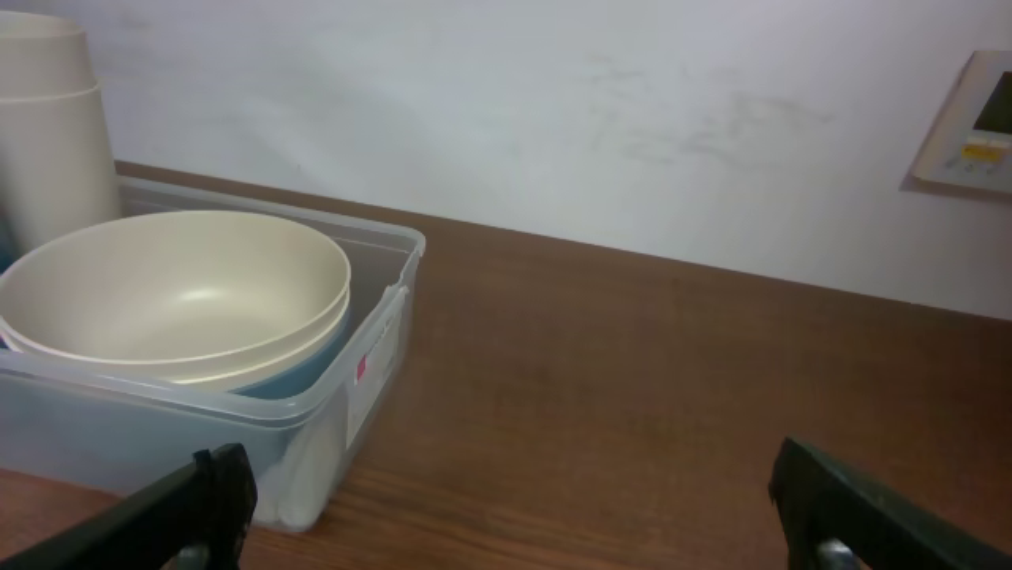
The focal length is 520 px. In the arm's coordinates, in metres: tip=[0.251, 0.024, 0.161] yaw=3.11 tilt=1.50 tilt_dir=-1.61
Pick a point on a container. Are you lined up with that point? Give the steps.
Container: at (372, 342)
Spot straight below the gripper: below the picture
Error right in the picture ≈ -0.058 m
Error up in the picture ≈ 0.152 m
Picture right, in the arm's axes = (cos(yaw), sin(yaw)) = (cos(3.11), sin(3.11)) = (-1.000, 0.032)
Picture up, in the arm's axes = (-sin(yaw), cos(yaw)) = (-0.032, -1.000)
Move = error right × picture right + error up × picture up = -0.058 × (-1.000, 0.032) + 0.152 × (-0.032, -1.000) = (0.053, -0.154) m
Target = tip + move = (0.251, 0.024) + (0.053, -0.154) = (0.304, -0.130) m
Length of the move = √(0.053² + (-0.154)²) = 0.163 m
Lined up (within 0.02 m)? 0.163 ≥ 0.02, so no
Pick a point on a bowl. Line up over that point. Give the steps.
Bowl: at (174, 293)
Spot straight below the gripper: below the picture
Error right in the picture ≈ -0.213 m
Error up in the picture ≈ 0.235 m
Picture right, in the arm's axes = (cos(yaw), sin(yaw)) = (cos(3.11), sin(3.11)) = (-1.000, 0.032)
Picture up, in the arm's axes = (-sin(yaw), cos(yaw)) = (-0.032, -1.000)
Move = error right × picture right + error up × picture up = -0.213 × (-1.000, 0.032) + 0.235 × (-0.032, -1.000) = (0.205, -0.242) m
Target = tip + move = (0.251, 0.024) + (0.205, -0.242) = (0.456, -0.218) m
Length of the move = √(0.205² + (-0.242)²) = 0.317 m
Lined up before moving (within 0.02 m)? 0.317 ≥ 0.02, so no
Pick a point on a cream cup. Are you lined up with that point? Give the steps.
Cream cup: at (57, 135)
Spot straight below the gripper: below the picture
Error right in the picture ≈ -0.258 m
Error up in the picture ≈ 0.232 m
Picture right, in the arm's axes = (cos(yaw), sin(yaw)) = (cos(3.11), sin(3.11)) = (-1.000, 0.032)
Picture up, in the arm's axes = (-sin(yaw), cos(yaw)) = (-0.032, -1.000)
Move = error right × picture right + error up × picture up = -0.258 × (-1.000, 0.032) + 0.232 × (-0.032, -1.000) = (0.251, -0.240) m
Target = tip + move = (0.251, 0.024) + (0.251, -0.240) = (0.502, -0.216) m
Length of the move = √(0.251² + (-0.240)²) = 0.347 m
Lined up (within 0.02 m)? 0.347 ≥ 0.02, so no
